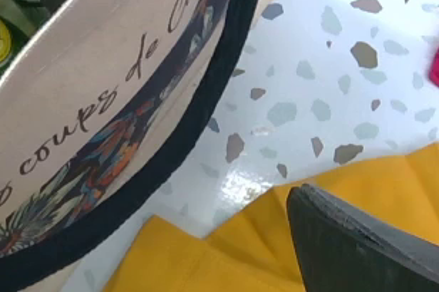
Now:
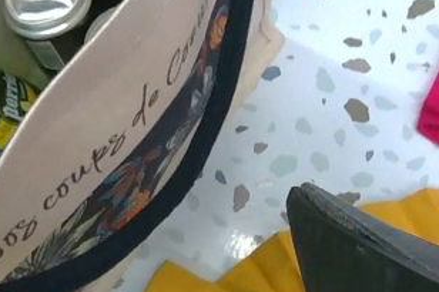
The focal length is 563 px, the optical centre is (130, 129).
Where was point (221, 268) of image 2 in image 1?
[211, 222]
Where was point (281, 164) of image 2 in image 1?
[279, 112]
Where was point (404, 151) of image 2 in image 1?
[412, 101]
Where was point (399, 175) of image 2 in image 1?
[406, 127]
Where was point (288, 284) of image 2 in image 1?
[283, 242]
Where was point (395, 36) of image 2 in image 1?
out of view
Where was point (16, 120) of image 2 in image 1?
out of view
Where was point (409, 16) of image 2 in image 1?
out of view
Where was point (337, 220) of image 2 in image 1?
on the gripper
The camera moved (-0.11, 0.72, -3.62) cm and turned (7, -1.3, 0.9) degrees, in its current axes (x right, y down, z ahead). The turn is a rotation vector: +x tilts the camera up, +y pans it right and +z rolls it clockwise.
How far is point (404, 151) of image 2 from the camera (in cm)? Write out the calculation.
In image 1: (412, 101)
Lens distortion: small
Corrected for the turn = (412, 101) rotated by (-7, 1.3, -0.9) degrees = (429, 165)
Shift in x = 429 - 404 = 25 px
Pixels from centre = 429 - 130 = 299 px
Depth = (focal length · move right - pixels from centre · move ahead) / shift = (563 · (-0.11) - 299 · (-3.62)) / 25 = (-61.93 - (-1082.38)) / 25 = 1020.45 / 25 = 40.8 cm
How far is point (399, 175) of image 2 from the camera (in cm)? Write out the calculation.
In image 1: (406, 127)
Lens distortion: small
Corrected for the turn = (406, 127) rotated by (-7, 1.3, -0.9) degrees = (424, 192)
Shift in x = 424 - 399 = 25 px
Pixels from centre = 424 - 130 = 294 px
Depth = (focal length · move right - pixels from centre · move ahead) / shift = (563 · (-0.11) - 294 · (-3.62)) / 25 = (-61.93 - (-1064.28)) / 25 = 1002.35 / 25 = 40.1 cm
